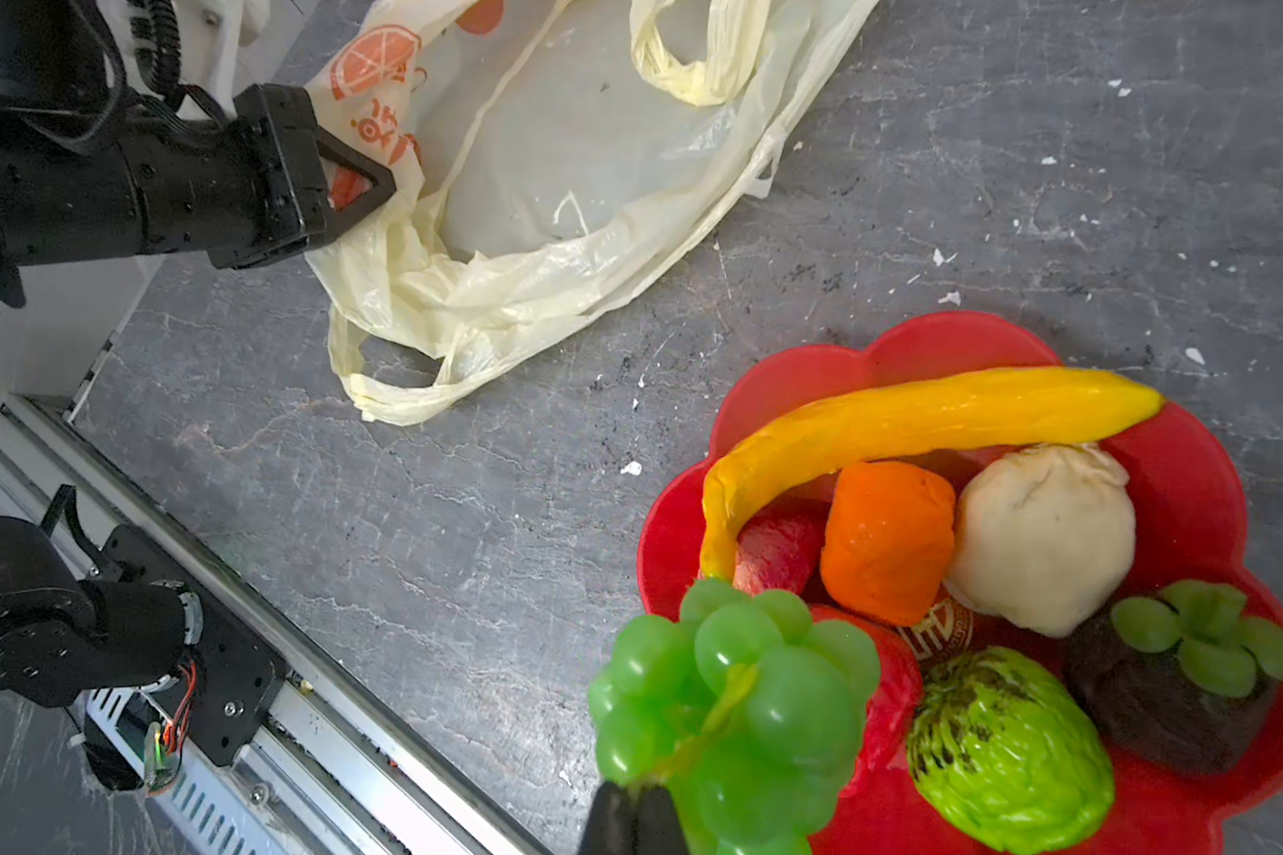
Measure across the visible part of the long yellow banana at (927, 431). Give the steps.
Real size ≈ 16.7 cm
Endpoints: (704, 516), (1093, 369)
Size in pixels = √((1093 − 704)² + (516 − 369)²) = 416 px
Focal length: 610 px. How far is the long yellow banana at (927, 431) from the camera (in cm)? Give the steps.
Distance from the camera = focal length × real size / size in pixels = 610 × 16.7 / 416 = 24.5 cm
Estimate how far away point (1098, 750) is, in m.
0.224
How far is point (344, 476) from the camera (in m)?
0.428
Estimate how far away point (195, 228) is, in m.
0.301
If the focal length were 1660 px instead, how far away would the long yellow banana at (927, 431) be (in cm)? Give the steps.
Distance from the camera = focal length × real size / size in pixels = 1660 × 16.7 / 416 = 66.6 cm
